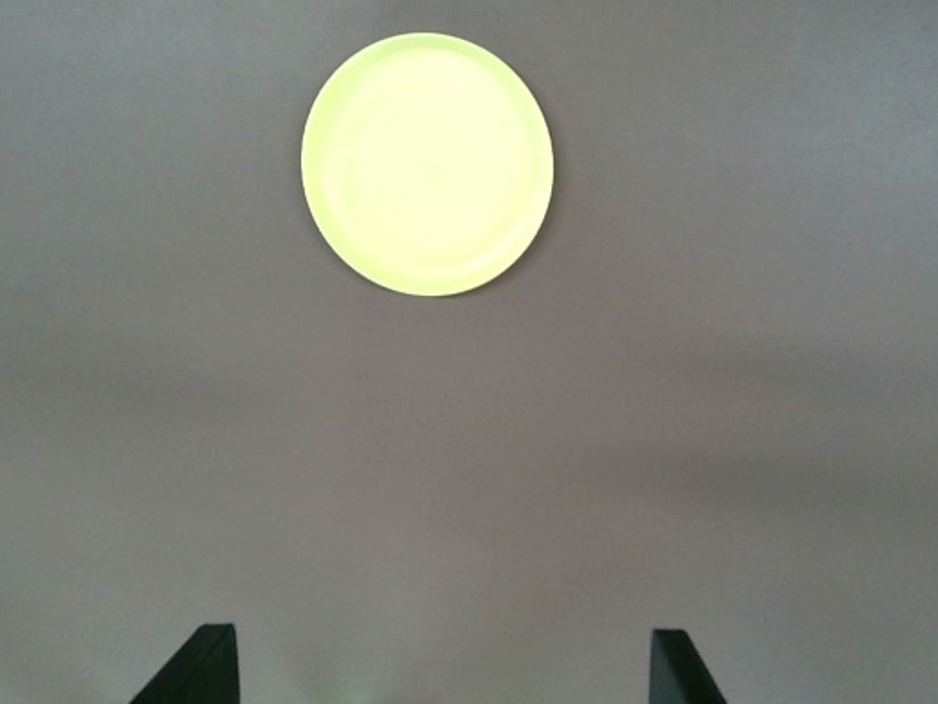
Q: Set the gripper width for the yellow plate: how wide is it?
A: about 18.4 centimetres
